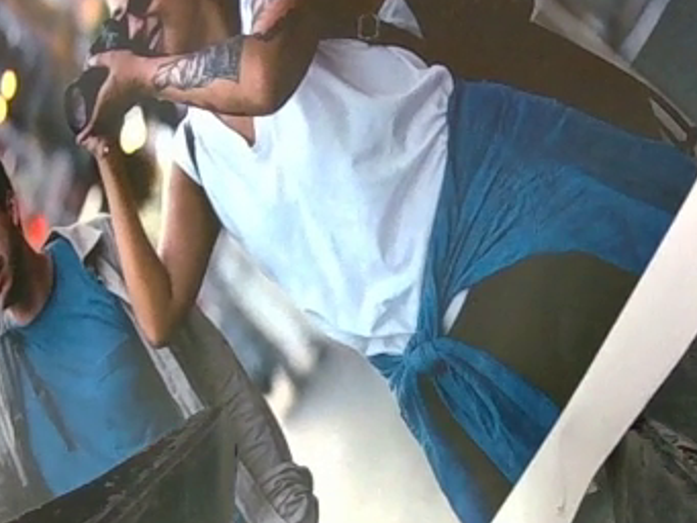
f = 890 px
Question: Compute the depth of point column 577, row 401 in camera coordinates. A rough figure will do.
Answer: 0.15 metres

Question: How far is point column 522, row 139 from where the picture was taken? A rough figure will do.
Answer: 0.16 metres

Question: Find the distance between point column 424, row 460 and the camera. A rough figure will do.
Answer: 0.18 metres

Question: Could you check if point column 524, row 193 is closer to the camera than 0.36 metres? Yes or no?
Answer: yes

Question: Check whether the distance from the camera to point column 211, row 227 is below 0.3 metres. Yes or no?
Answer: yes

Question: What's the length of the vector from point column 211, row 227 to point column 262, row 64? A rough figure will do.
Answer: 0.04 metres

